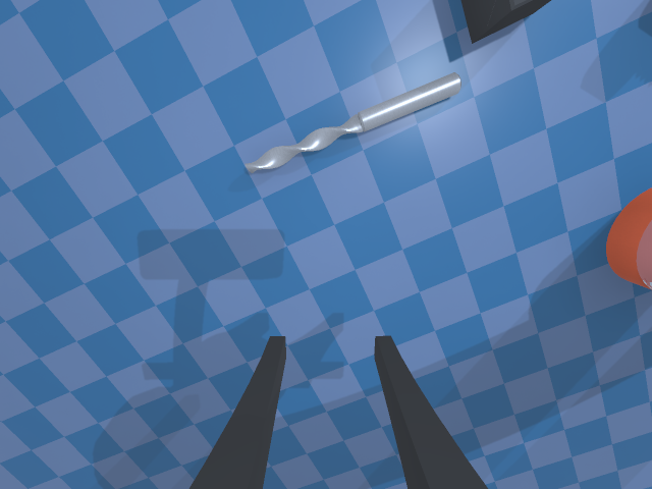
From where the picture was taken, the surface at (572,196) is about 5.5 inches away.
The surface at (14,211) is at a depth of 5.5 inches.
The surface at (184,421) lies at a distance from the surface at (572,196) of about 10.7 inches.
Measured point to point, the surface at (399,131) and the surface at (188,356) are 7.0 inches apart.
